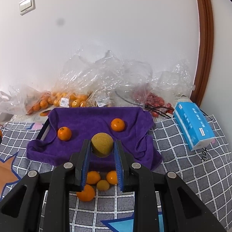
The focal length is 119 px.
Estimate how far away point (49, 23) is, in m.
0.355
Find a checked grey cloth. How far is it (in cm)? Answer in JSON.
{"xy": [186, 164], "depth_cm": 22.7}
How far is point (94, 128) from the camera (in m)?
0.376
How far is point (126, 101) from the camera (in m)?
0.413
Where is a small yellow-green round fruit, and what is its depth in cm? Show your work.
Position in the image: (102, 145)
Endpoints: (102, 132), (102, 157)
Apparent span = 157 - 132 = 25 px
True span ≈ 2.5 cm
Distance = focal length * true span / apparent span = 119 * 2.5 / 25 = 11.9 cm
